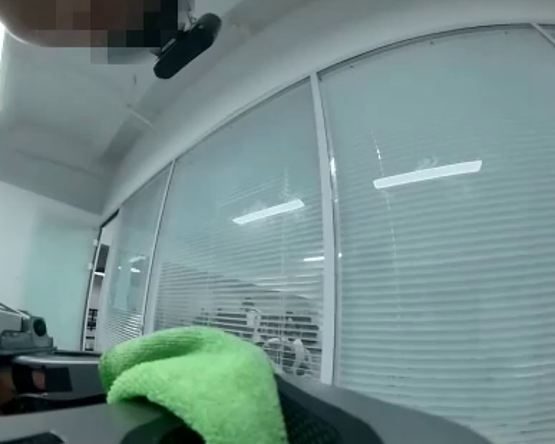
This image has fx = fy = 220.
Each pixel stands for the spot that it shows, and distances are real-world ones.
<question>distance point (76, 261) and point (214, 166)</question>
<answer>Approximately 267.2 cm</answer>
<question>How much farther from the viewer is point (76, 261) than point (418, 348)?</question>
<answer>Approximately 179.4 cm</answer>
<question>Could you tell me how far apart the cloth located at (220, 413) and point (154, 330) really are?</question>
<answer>Approximately 127.2 cm</answer>
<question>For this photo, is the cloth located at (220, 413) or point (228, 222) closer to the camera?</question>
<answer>The cloth located at (220, 413)</answer>
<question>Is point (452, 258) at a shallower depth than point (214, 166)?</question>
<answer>Yes</answer>
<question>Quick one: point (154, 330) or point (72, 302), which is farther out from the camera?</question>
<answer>Point (72, 302)</answer>
